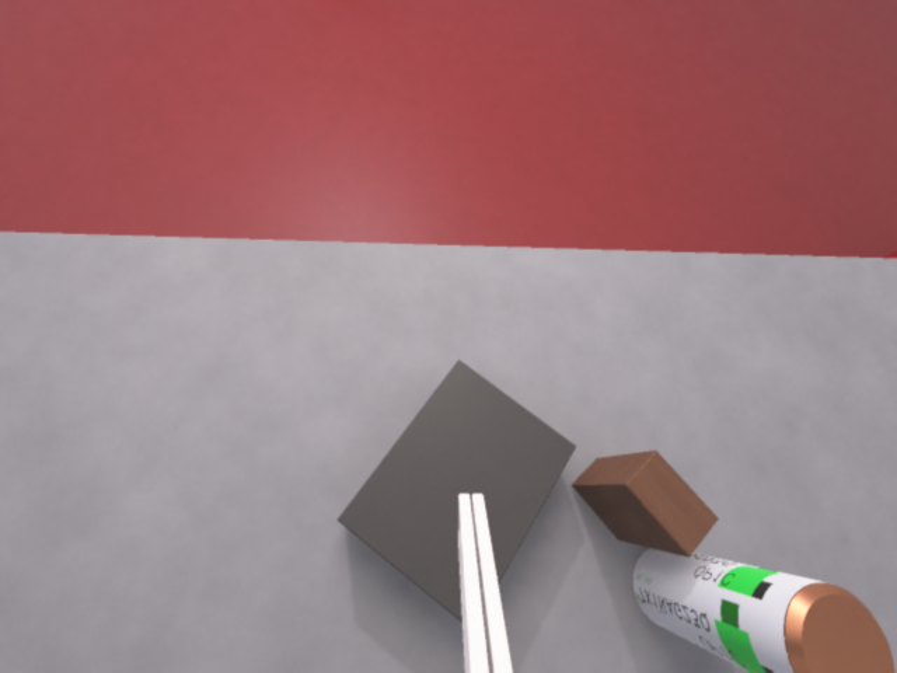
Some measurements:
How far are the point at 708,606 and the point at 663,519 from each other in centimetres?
4.9
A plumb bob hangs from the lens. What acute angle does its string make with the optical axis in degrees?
22
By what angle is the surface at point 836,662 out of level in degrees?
0
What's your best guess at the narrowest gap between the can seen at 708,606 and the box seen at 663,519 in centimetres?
1.7
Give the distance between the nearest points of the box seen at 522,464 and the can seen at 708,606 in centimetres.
9.2
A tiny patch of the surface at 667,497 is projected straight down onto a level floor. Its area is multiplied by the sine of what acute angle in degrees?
90
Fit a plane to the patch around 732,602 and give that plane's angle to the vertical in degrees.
0
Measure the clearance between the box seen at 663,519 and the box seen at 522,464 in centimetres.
2.5
